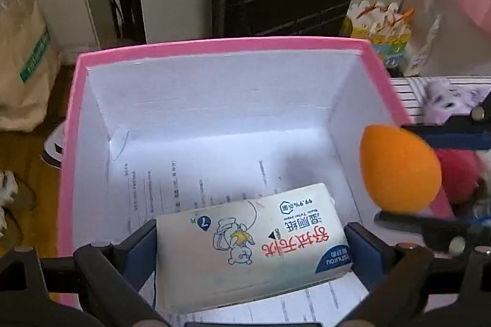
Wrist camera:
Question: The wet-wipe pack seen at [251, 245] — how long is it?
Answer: 77 mm.

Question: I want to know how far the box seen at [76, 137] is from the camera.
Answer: 185 mm.

